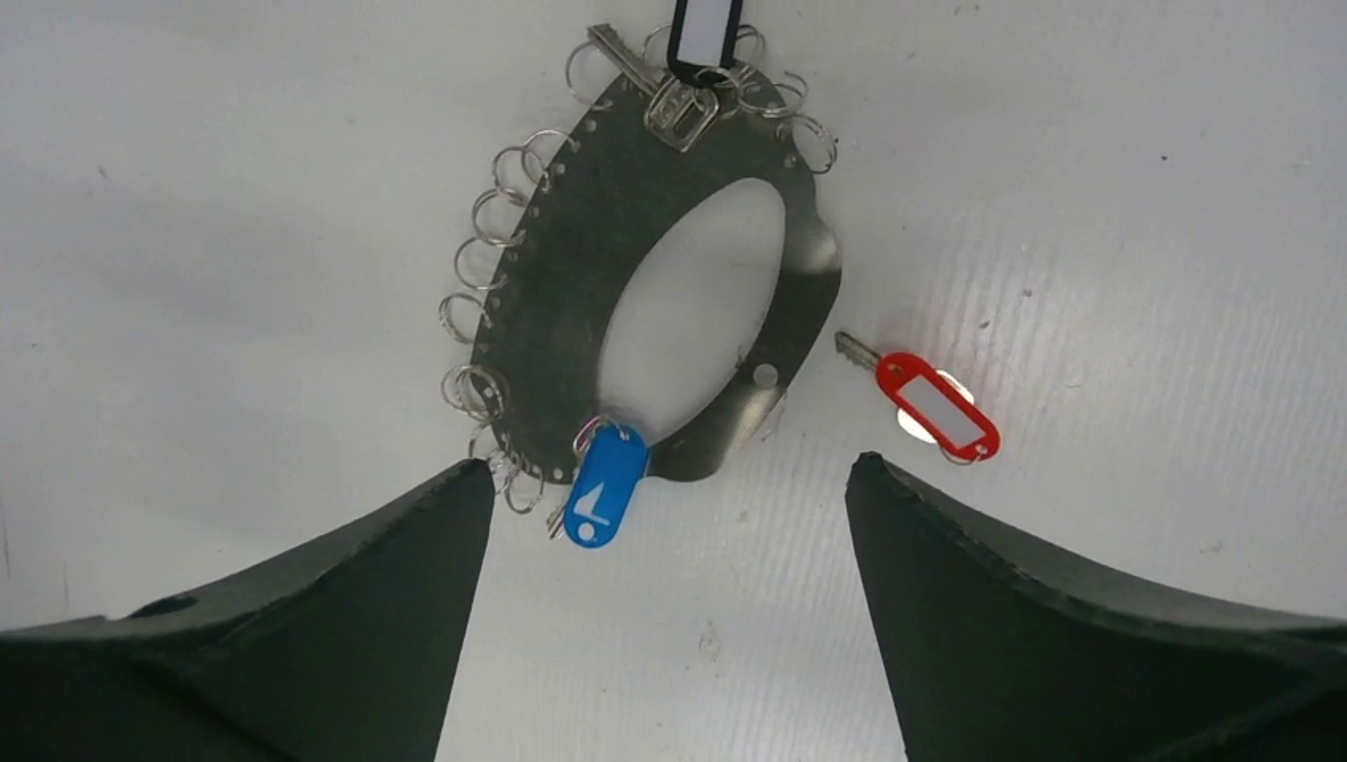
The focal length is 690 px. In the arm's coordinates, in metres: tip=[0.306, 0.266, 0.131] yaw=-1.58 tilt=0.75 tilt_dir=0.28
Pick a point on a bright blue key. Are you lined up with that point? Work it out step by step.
Bright blue key: at (615, 461)
Spot straight below the gripper: (749, 384)
Gap right in the picture: about -0.048 m
Gap up in the picture: about -0.028 m
Picture right, in the arm's axes = (cos(yaw), sin(yaw)) = (cos(-1.58), sin(-1.58)) = (-0.009, -1.000)
Picture up, in the arm's axes = (-sin(yaw), cos(yaw)) = (1.000, -0.009)
Move = gap right * picture right + gap up * picture up = -0.048 * (-0.009, -1.000) + (-0.028) * (1.000, -0.009) = (-0.028, 0.048) m
New position = tip + move = (0.306, 0.266) + (-0.028, 0.048) = (0.278, 0.314) m
Distance to move = sqrt((-0.028)^2 + 0.048^2) = 0.056 m
Lined up (within 0.02 m)? 0.056 >= 0.02, so no
